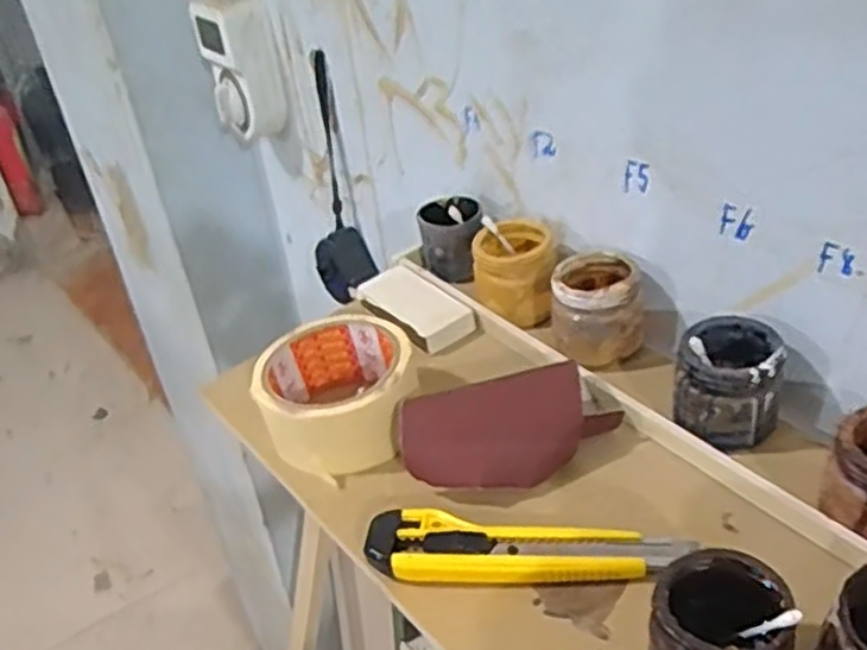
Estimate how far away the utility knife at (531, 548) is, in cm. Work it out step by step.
Opposite edges: (364, 546), (697, 546)
Real size across the line of sight ≈ 16.8 cm
Size in pixels = 697 - 364 = 333 px
Focal length ≈ 830 px
Distance = focal length · real size / size in pixels = 830 · 16.8 / 333 = 41.9 cm
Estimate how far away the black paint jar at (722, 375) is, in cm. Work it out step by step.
Opposite edges: (729, 315), (729, 452)
Real size across the line of sight ≈ 7.5 cm
Size in pixels = 452 - 315 = 137 px
Distance = focal length · real size / size in pixels = 830 · 7.5 / 137 = 45.4 cm
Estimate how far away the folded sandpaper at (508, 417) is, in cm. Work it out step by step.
Opposite edges: (402, 463), (621, 411)
Real size across the line of sight ≈ 12.5 cm
Size in pixels = √((621 - 402)² + (463 - 411)²) = 225 px
Distance = focal length · real size / size in pixels = 830 · 12.5 / 225 = 46.1 cm
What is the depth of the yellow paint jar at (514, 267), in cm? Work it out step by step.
Opposite edges: (518, 218), (518, 327)
Real size across the line of sight ≈ 7.5 cm
Size in pixels = 327 - 218 = 109 px
Distance = focal length · real size / size in pixels = 830 · 7.5 / 109 = 57.1 cm
